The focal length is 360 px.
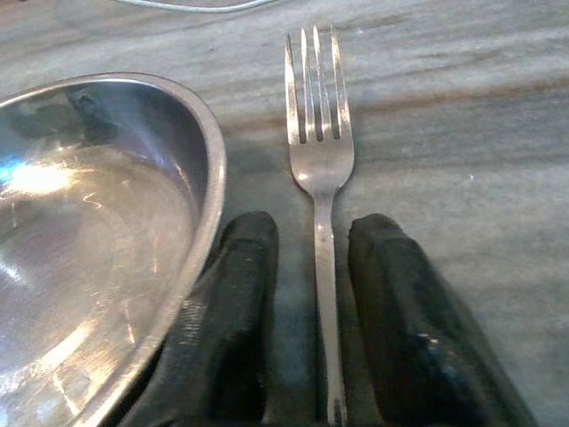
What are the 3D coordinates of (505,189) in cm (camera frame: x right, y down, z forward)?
(6.1, -0.5, 9.9)

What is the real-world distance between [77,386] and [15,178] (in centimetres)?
9.5

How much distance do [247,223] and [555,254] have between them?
0.08m

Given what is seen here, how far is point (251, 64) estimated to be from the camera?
17.0 cm

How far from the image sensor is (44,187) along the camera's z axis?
0.15 metres

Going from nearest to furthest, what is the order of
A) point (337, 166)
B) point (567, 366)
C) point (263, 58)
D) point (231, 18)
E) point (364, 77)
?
point (567, 366) → point (337, 166) → point (364, 77) → point (263, 58) → point (231, 18)

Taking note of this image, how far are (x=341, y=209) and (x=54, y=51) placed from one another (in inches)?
9.25

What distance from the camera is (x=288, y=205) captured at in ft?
0.37

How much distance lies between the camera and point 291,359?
81mm

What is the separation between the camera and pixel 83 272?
11.3cm

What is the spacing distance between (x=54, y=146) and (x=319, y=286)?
0.404 ft

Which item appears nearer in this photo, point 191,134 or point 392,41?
point 191,134

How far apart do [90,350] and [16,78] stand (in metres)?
0.20

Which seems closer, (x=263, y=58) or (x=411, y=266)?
(x=411, y=266)

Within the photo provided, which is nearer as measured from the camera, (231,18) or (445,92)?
(445,92)

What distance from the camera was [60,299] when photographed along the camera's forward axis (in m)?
0.11

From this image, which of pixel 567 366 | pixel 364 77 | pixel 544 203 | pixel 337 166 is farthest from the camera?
pixel 364 77

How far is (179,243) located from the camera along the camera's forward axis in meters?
0.12

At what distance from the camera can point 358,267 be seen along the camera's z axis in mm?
86

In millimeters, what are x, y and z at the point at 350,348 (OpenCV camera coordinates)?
(16, 33, 85)

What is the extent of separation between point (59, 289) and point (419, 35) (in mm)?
170

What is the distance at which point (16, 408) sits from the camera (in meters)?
0.10

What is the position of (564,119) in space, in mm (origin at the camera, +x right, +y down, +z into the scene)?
(87, -27, 111)
